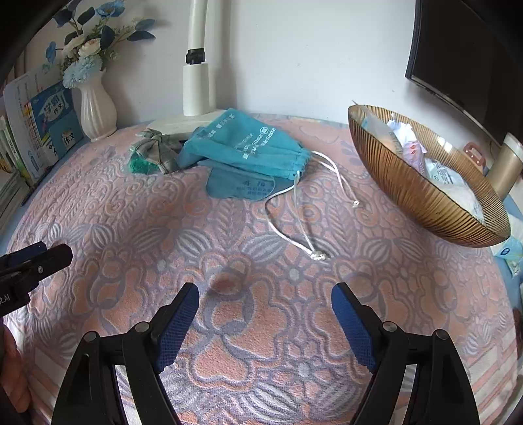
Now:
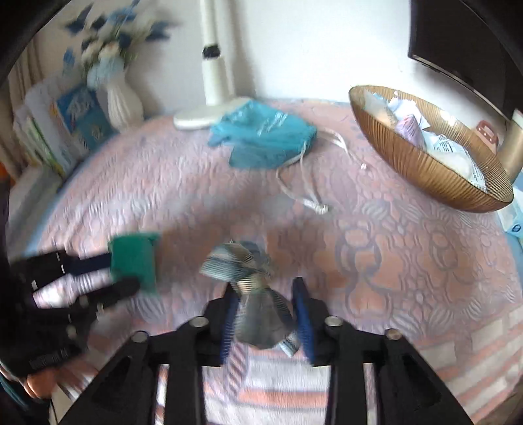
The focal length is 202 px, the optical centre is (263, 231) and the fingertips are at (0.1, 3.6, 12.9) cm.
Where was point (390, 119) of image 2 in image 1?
[396, 146]
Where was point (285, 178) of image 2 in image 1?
[274, 212]
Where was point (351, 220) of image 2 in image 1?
[352, 265]
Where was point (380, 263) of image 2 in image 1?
[385, 314]
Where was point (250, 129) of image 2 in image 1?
[230, 146]
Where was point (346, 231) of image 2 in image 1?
[348, 279]
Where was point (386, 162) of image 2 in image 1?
[383, 192]
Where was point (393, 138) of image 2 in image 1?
[401, 167]
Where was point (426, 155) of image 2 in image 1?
[433, 187]
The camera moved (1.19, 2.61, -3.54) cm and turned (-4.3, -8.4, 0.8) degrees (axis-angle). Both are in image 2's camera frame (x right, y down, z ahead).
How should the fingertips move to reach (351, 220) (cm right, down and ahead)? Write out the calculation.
Same point in image 1: (352, 265)
Lens distortion: small
Corrected for the turn = (352, 265) rotated by (4.3, 8.4, -0.8) degrees = (389, 250)
Shift in x = 389 − 351 = 38 px
Pixels from centre = 389 − 263 = 126 px
Depth = (focal length × move right − pixels from centre × move ahead) / shift = (202 × 1.19 − 126 × (-3.54)) / 38 = (240.38 − (-446.04)) / 38 = 686.42 / 38 = 18.1 cm
Right of the camera ≈ 8.4 cm
Down from the camera ≈ -1.0 cm
From the fingertips = (right, down, depth) − fingertips = (8.4, -1.0, 18.1) − (0.1, 3.6, 12.9) = (8.3, -4.6, 5.2) cm
Between the fingers? no
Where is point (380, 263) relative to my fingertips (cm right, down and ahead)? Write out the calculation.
Same point in image 1: (385, 314)
Lens distortion: too large to triangulate
Depth by eye ≈ 14.7 cm
Right of the camera ≈ 9.8 cm
Down from the camera ≈ 2.7 cm
From the fingertips = (right, down, depth) − fingertips = (9.8, 2.7, 14.7) − (0.1, 3.6, 12.9) = (9.7, -0.9, 1.8) cm
Between the fingers? no
